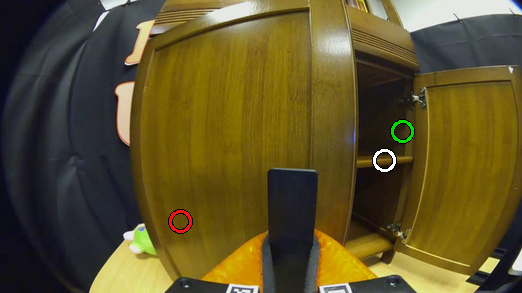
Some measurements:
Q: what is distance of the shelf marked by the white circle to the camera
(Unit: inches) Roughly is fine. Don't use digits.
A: thirteen inches
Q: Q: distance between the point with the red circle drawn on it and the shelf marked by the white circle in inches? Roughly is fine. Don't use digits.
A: fifteen inches
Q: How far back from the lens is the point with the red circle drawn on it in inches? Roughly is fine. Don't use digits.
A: eight inches
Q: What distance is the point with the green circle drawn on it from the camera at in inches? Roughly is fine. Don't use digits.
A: fifteen inches
